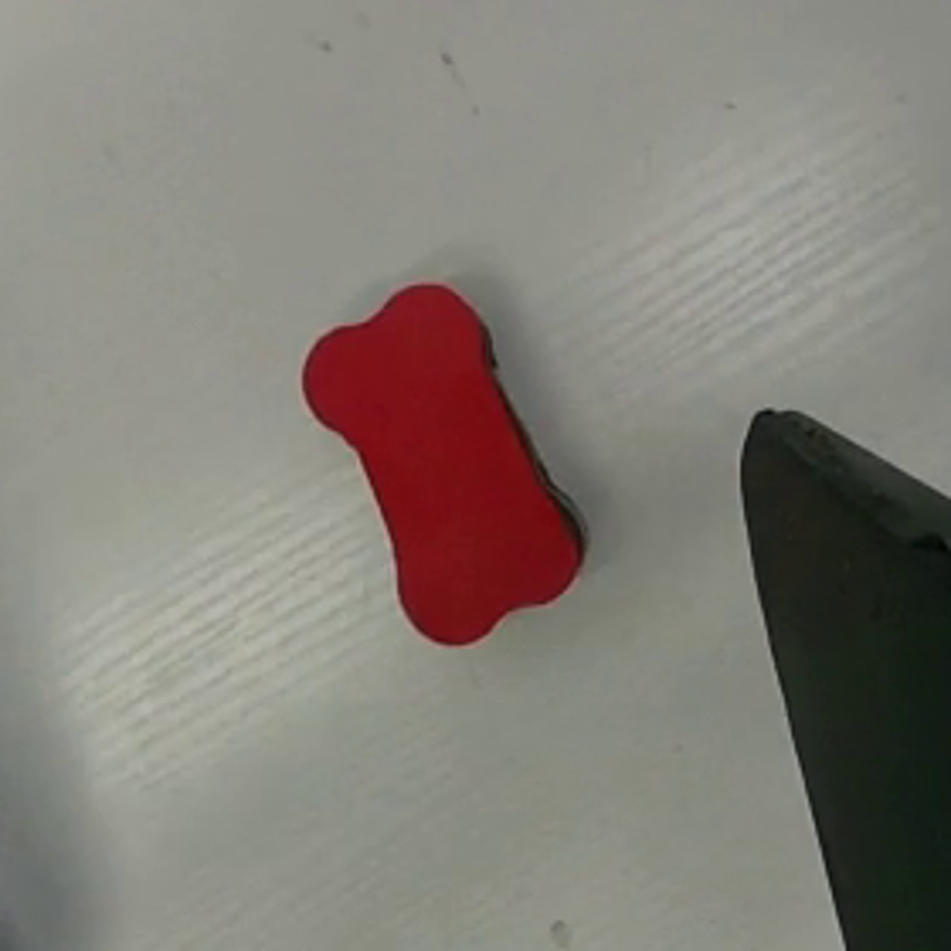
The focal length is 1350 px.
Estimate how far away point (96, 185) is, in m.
0.32
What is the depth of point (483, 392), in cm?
28.3
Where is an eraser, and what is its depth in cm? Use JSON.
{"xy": [446, 467], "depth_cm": 28.4}
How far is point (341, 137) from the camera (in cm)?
30.4
